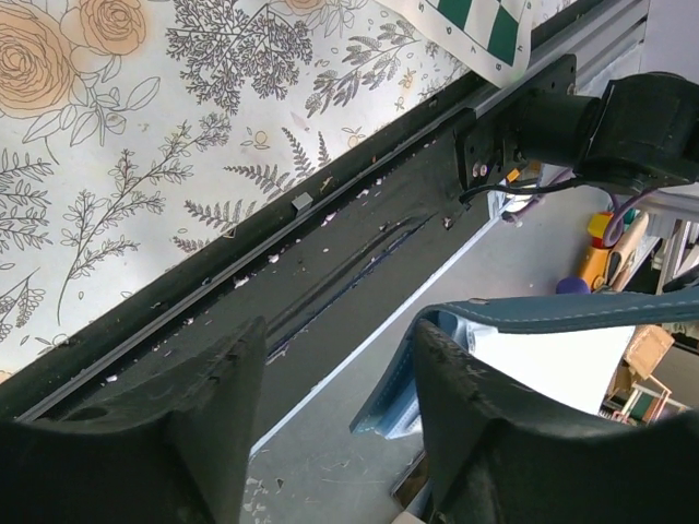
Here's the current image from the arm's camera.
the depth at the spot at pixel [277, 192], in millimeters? 285 mm.
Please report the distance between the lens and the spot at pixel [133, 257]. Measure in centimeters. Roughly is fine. 23 cm.
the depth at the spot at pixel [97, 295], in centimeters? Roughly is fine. 23 cm.
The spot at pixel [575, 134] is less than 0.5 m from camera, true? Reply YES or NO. YES.
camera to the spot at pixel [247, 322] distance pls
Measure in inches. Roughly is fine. 6 in.
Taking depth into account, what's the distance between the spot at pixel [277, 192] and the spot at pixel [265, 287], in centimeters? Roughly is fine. 6 cm.
